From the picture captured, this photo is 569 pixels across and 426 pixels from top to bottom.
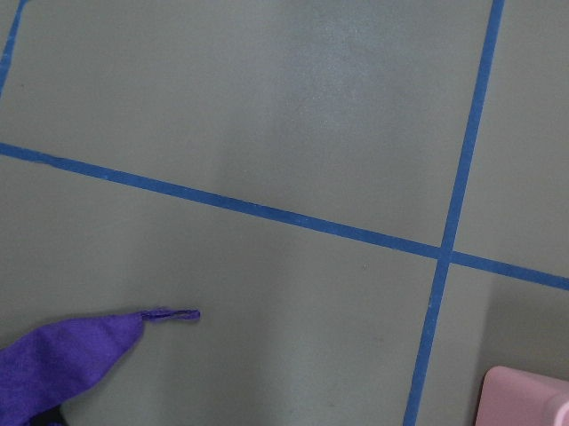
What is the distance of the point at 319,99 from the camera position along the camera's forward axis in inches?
13.63

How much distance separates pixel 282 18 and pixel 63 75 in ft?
0.632

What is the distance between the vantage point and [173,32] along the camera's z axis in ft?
1.153

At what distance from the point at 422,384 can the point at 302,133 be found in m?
0.225

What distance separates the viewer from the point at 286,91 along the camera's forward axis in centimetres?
34.7

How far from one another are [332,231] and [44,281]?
0.239m

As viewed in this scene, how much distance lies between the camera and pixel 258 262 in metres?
0.335

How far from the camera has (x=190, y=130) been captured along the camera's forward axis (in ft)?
1.130

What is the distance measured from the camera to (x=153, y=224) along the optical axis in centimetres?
33.8

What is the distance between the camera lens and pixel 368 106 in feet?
1.134

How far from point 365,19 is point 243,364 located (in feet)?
1.002

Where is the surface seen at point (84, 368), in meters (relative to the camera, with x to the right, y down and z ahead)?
(-0.153, 0.120, 0.312)

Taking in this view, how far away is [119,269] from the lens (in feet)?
1.102

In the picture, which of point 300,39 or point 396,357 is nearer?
point 396,357

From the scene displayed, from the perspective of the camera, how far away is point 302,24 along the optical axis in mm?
352

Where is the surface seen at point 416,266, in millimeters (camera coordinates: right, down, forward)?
(106, 45, 335)

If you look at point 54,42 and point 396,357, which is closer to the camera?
point 396,357

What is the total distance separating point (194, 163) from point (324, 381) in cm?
20.6

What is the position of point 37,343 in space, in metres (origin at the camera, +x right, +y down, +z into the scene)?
(-0.188, 0.101, 0.311)

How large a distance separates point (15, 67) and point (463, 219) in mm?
399
